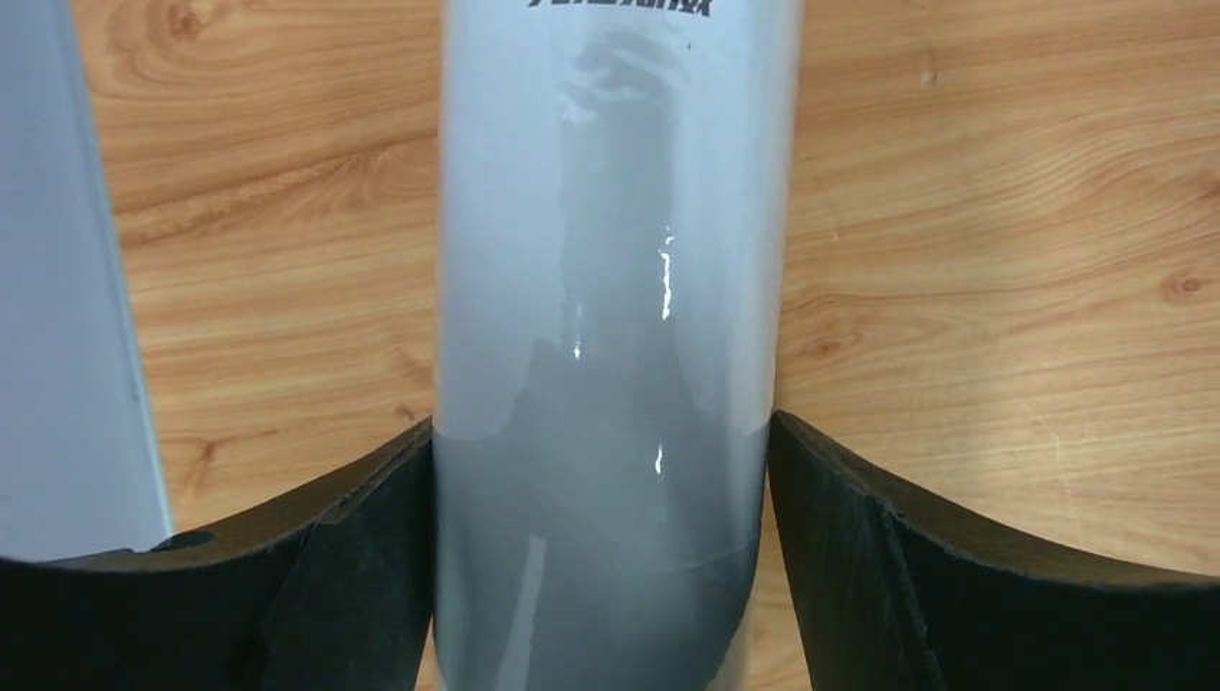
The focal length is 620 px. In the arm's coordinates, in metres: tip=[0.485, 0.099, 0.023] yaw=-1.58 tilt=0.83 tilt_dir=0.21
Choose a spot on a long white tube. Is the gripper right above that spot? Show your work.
Long white tube: at (620, 100)
Where the gripper would land: (615, 424)
Error right in the picture: about 0.010 m
Error up in the picture: about 0.060 m
Picture right, in the arm's axes = (cos(yaw), sin(yaw)) = (cos(-1.58), sin(-1.58)) = (-0.009, -1.000)
Picture up, in the arm's axes = (-sin(yaw), cos(yaw)) = (1.000, -0.009)
Move = error right * picture right + error up * picture up = 0.010 * (-0.009, -1.000) + 0.060 * (1.000, -0.009) = (0.060, -0.011) m
Goal = tip + move = (0.485, 0.099) + (0.060, -0.011) = (0.545, 0.088) m
Distance to move = sqrt(0.060^2 + (-0.011)^2) = 0.061 m
Lined up (within 0.02 m)? 0.061 >= 0.02, so no
